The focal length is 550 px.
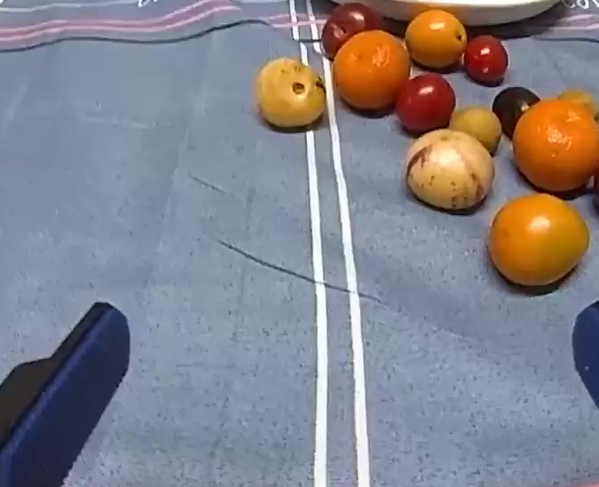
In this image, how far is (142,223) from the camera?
0.830ft

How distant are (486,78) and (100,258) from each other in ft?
0.799

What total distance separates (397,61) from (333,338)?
16.0 centimetres

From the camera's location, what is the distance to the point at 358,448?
172 millimetres

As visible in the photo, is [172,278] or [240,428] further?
[172,278]

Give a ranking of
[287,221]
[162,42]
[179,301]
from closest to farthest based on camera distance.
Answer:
[179,301], [287,221], [162,42]

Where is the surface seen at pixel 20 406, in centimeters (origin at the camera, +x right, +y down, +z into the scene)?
(-4.5, 2.8, 7.8)

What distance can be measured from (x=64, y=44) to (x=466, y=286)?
0.337 metres

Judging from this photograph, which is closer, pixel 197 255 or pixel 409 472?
pixel 409 472

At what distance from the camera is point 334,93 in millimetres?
316

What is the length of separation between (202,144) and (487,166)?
0.149 metres

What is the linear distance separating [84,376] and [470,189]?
0.610ft

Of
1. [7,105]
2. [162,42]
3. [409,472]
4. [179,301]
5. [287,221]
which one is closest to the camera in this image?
[409,472]

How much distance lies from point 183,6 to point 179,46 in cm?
5.4

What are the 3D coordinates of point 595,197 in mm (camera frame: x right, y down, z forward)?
(143, -18, 237)

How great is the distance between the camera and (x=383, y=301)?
0.709 feet

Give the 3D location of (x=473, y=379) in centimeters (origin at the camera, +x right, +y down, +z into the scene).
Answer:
(6.1, 5.1, 18.7)

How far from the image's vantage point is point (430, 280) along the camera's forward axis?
221 mm

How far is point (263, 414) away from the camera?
186 mm

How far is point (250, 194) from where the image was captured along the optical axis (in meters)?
0.260

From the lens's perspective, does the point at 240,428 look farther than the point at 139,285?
No

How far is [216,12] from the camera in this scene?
0.370 meters

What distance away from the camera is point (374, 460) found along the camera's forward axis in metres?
0.167
